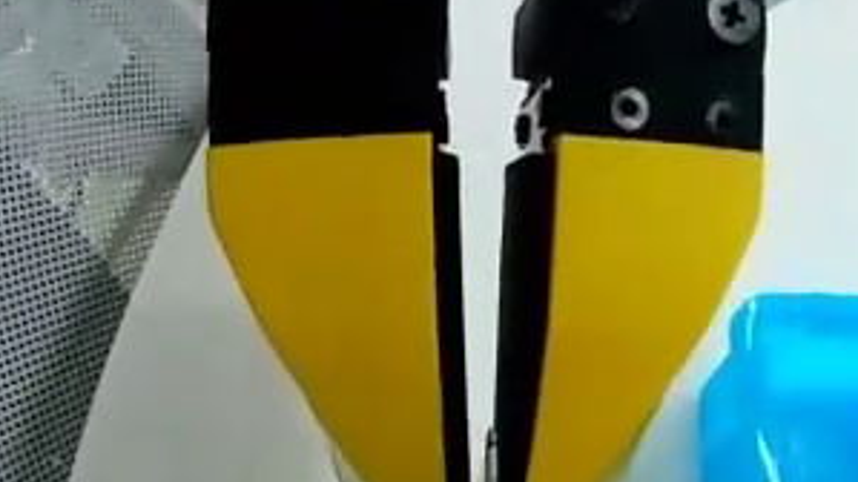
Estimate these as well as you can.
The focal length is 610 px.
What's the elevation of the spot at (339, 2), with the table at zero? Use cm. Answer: 15.6 centimeters
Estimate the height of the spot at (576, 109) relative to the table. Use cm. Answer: 14.9 centimeters
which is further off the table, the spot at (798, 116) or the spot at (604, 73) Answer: the spot at (604, 73)
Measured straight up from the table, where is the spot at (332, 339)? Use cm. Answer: 13.5 centimeters
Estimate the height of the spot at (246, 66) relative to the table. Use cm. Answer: 15.2 centimeters
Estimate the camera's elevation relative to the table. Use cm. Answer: 18.5 centimeters
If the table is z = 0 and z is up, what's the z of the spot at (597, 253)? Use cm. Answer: 14.0 centimeters
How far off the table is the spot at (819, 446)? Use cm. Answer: 0.0 centimeters
